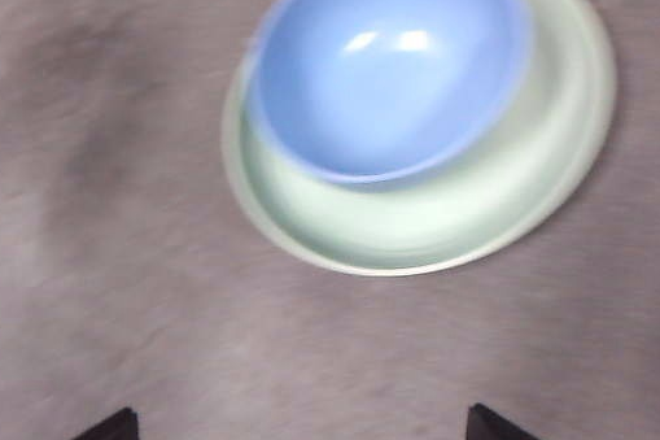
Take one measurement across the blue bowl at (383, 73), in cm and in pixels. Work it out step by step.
True size ≈ 13.7 cm
Opposite edges: (250, 79), (519, 79)
Apparent size = 519 − 250 = 269 px
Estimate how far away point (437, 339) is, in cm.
30.0
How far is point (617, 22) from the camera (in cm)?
32.0
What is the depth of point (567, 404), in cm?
27.5
